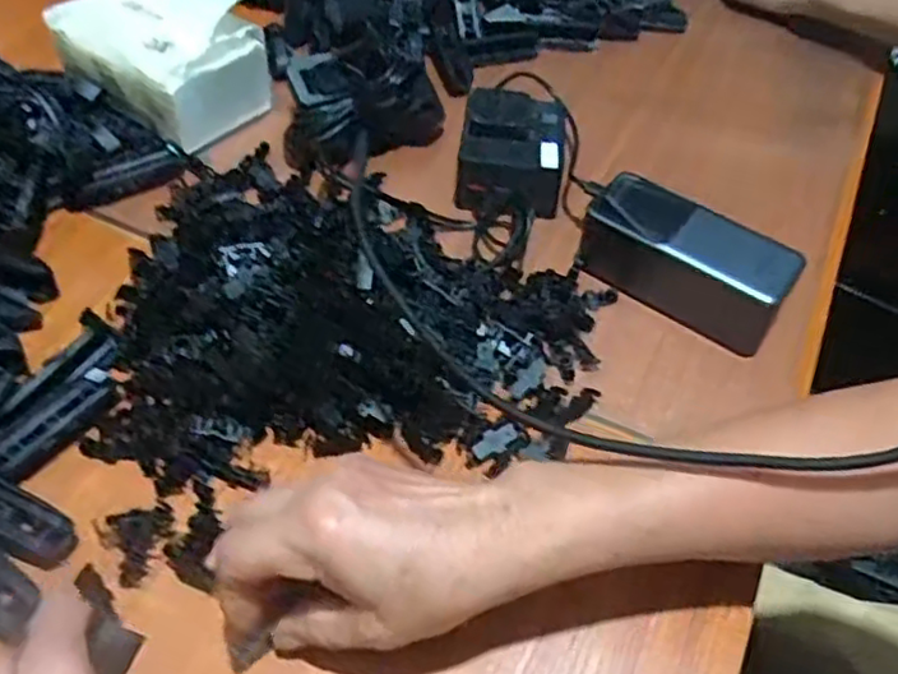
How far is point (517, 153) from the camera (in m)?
0.502
